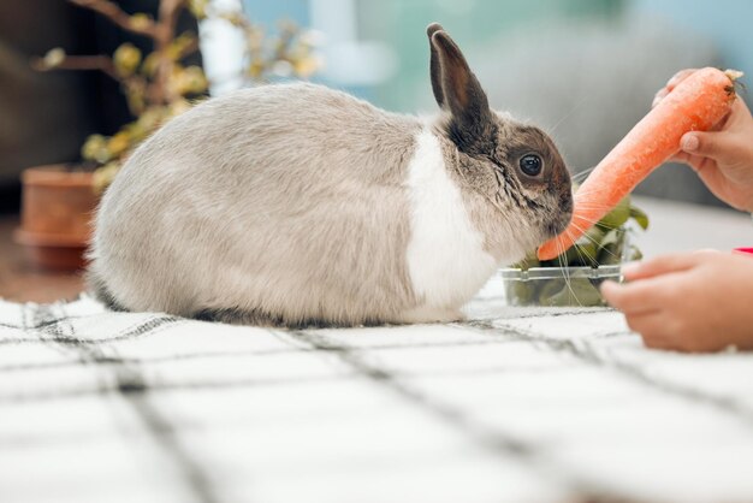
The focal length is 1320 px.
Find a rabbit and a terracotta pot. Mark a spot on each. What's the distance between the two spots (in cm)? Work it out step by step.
Rabbit: at (326, 207), depth ≈ 85.3 cm
Terracotta pot: at (57, 216), depth ≈ 140.2 cm
Difference in the image plane ≈ 30.7 cm
Depth difference = 140.2 − 85.3 = 54.9 cm
Total distance = √(difference in the image plane² + depth difference²) = √(30.7² + 54.9²) = 62.9 cm
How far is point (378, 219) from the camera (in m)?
0.856
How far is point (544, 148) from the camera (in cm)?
90.7
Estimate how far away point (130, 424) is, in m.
0.672
